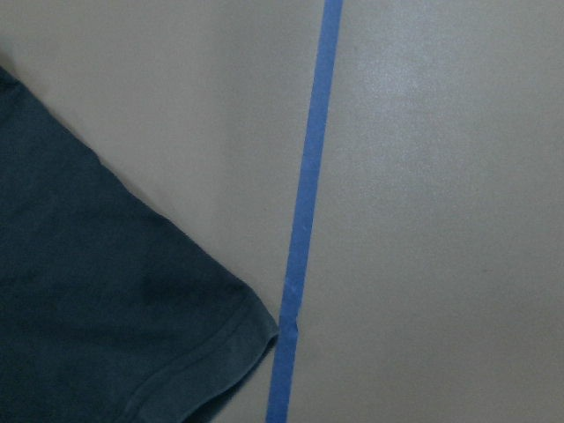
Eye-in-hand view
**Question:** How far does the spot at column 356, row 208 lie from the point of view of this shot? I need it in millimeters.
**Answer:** 208

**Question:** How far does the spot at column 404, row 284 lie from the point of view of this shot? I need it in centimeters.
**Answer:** 19.8

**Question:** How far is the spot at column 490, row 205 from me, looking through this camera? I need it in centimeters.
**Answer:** 20.1

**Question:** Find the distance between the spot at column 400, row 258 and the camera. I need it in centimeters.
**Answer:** 20.1

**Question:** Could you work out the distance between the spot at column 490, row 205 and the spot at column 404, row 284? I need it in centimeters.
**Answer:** 5.8

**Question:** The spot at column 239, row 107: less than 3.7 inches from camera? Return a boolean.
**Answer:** False

